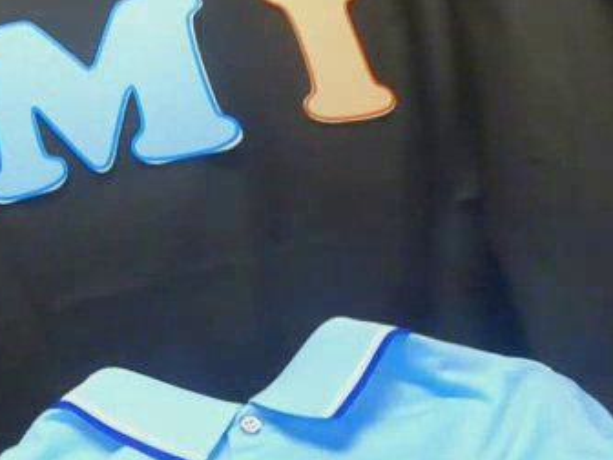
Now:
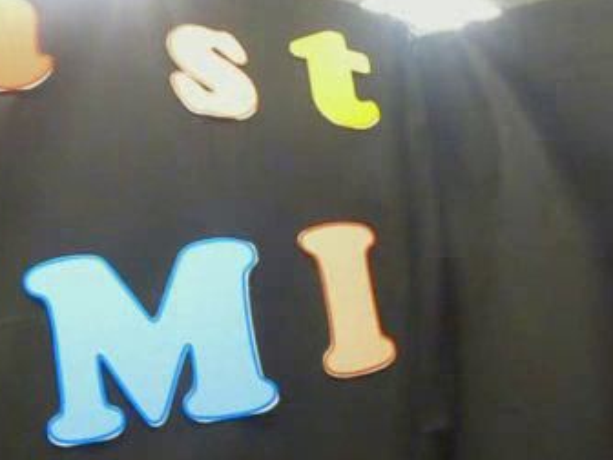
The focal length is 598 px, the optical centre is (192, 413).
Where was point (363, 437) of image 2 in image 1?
[362, 185]
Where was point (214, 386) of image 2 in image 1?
[165, 125]
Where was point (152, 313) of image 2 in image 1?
[88, 62]
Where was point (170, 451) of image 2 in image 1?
[123, 200]
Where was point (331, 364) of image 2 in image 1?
[313, 108]
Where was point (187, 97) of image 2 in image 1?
out of view
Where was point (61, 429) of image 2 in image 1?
[0, 186]
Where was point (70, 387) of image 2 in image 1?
[6, 144]
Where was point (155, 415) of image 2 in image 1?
[101, 160]
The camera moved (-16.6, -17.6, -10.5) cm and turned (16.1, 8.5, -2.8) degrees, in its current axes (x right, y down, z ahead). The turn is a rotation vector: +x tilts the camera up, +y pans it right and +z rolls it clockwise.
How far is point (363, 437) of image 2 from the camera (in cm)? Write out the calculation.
In image 1: (362, 185)
Lens distortion: too large to triangulate
Depth by eye ≈ 104.8 cm
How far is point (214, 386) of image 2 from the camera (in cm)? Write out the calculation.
In image 1: (165, 125)
Lens distortion: too large to triangulate
Depth by eye ≈ 92.9 cm
